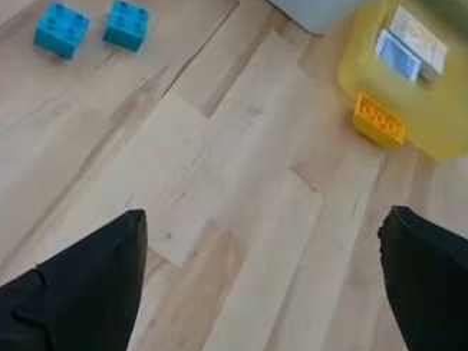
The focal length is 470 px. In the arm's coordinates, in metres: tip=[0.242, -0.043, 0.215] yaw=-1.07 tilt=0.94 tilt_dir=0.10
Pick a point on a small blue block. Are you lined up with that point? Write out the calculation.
Small blue block: at (62, 26)
Going straight down, the gripper lands at: (65, 329)
Offset right in the picture ≈ -0.039 m
Offset up in the picture ≈ 0.216 m
Picture right, in the arm's axes = (cos(yaw), sin(yaw)) = (cos(-1.07), sin(-1.07)) = (0.480, -0.877)
Picture up, in the arm's axes = (-sin(yaw), cos(yaw)) = (0.877, 0.480)
Move = offset right * picture right + offset up * picture up = -0.039 * (0.480, -0.877) + 0.216 * (0.877, 0.480) = (0.171, 0.138) m
New position = tip + move = (0.242, -0.043) + (0.171, 0.138) = (0.413, 0.095) m
Length of the move = sqrt(0.171^2 + 0.138^2) = 0.220 m
Lined up (within 0.02 m)? 0.220 >= 0.02, so no
